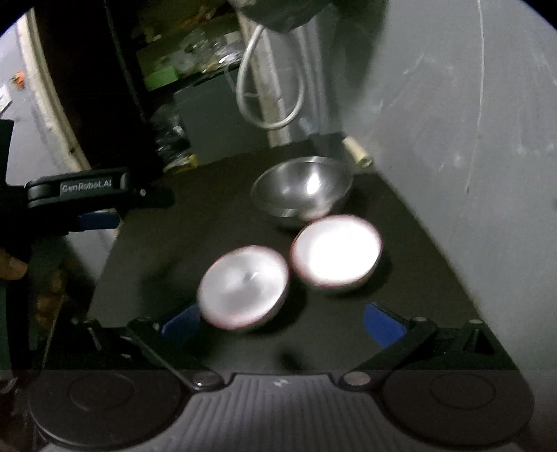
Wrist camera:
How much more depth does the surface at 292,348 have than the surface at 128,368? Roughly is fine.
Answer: 164 millimetres
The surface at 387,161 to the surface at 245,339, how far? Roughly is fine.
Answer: 316 millimetres
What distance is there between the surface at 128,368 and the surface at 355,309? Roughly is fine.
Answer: 215 millimetres
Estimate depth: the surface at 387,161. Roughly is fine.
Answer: 356 millimetres
